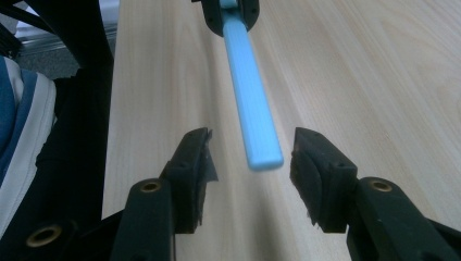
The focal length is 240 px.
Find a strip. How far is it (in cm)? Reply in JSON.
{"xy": [256, 114], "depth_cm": 9.5}
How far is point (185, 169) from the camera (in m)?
0.070
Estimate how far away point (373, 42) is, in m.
0.200
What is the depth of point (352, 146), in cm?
15.7
